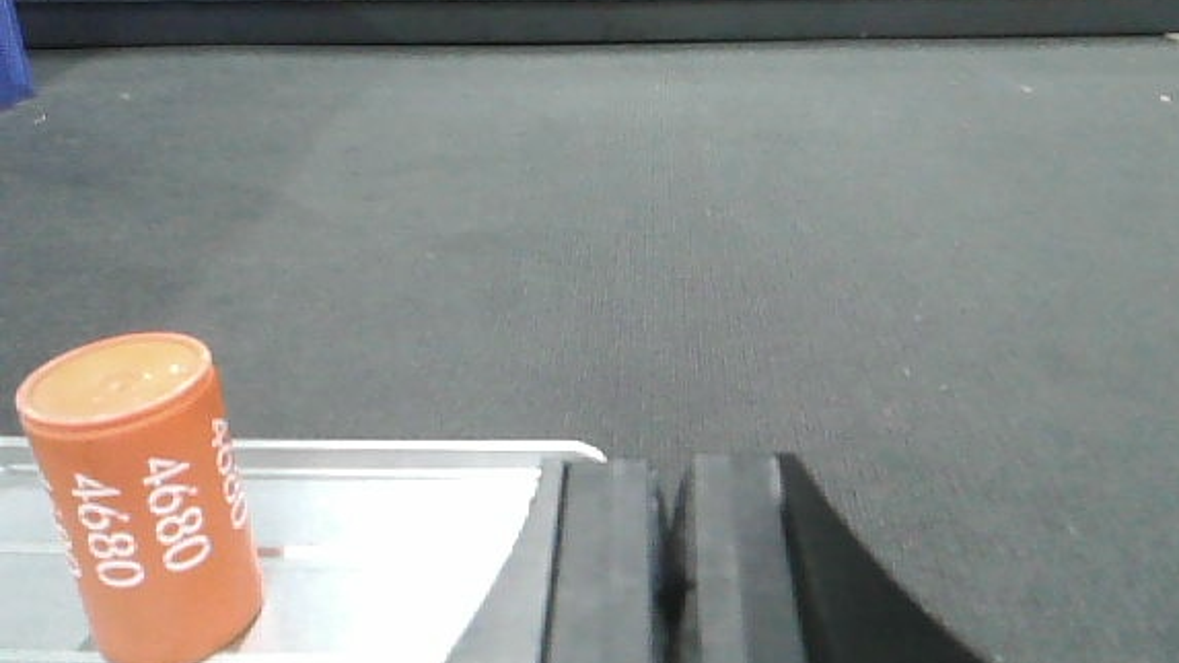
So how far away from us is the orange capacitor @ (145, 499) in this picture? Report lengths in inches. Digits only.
10.2

